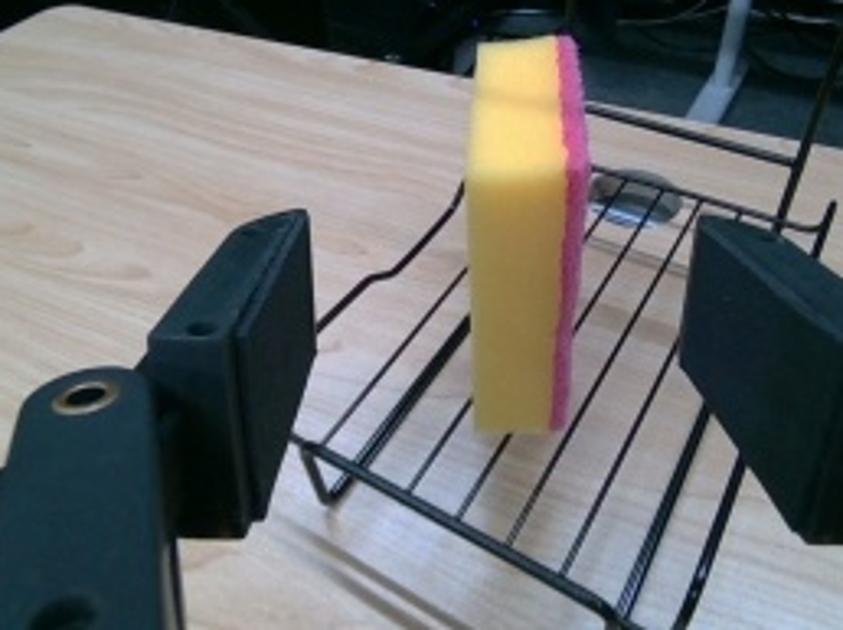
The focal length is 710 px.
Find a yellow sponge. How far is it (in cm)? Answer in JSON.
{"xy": [530, 151], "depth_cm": 17.0}
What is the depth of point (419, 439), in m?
0.278
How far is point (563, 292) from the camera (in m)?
0.188
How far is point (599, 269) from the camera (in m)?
0.341
